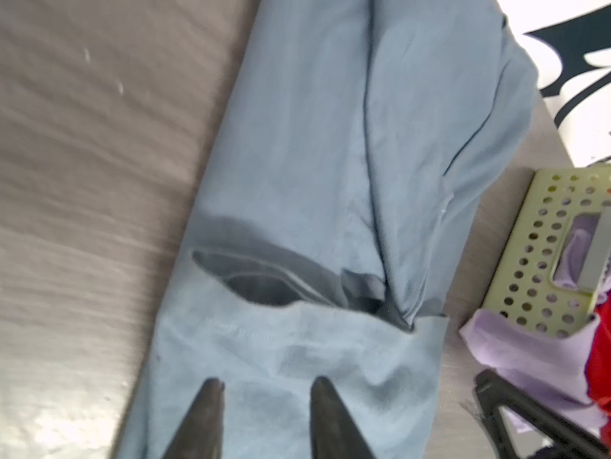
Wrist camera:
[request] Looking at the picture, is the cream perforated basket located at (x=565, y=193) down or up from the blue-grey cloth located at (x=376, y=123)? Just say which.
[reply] down
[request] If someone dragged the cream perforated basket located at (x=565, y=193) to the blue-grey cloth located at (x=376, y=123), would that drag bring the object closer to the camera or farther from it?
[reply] closer
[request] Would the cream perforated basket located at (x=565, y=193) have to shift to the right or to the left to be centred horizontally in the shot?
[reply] left
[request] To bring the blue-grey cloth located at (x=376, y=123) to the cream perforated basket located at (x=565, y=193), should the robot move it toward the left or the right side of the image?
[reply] right
